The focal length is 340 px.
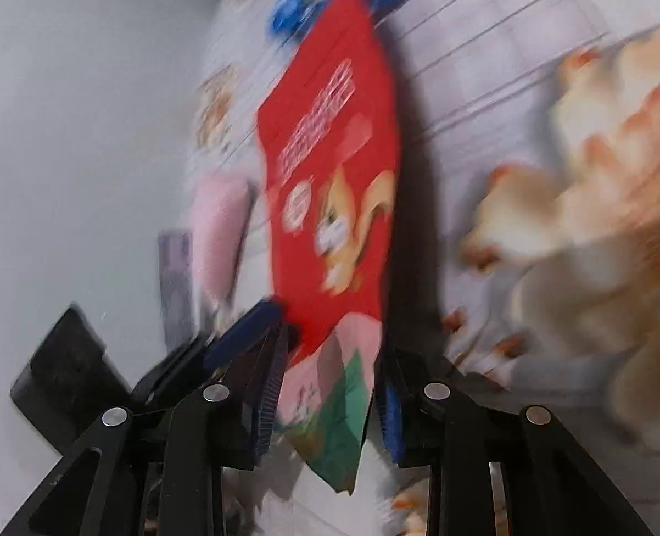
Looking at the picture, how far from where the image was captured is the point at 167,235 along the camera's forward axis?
0.944 ft

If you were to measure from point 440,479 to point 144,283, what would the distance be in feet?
1.598

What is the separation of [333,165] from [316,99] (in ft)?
0.134

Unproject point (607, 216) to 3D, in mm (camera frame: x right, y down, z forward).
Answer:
(64, -10, 57)

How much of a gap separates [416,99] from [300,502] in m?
0.203

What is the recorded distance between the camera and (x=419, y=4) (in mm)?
109

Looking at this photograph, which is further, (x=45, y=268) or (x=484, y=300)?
(x=45, y=268)

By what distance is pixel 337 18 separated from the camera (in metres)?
0.126

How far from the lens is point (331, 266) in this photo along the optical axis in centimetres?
13.4

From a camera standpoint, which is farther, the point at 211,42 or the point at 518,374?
the point at 211,42

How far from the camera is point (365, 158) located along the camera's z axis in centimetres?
11.5

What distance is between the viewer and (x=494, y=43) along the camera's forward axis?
8.1cm

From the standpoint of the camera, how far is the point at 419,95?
110 millimetres

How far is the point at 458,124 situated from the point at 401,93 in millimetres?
34

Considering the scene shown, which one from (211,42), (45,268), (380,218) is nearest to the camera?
(380,218)

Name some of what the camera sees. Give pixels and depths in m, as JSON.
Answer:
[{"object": "red bag", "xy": [329, 150], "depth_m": 0.141}]

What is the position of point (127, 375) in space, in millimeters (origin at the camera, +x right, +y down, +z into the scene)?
(-293, 161, 410)

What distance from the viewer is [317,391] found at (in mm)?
123
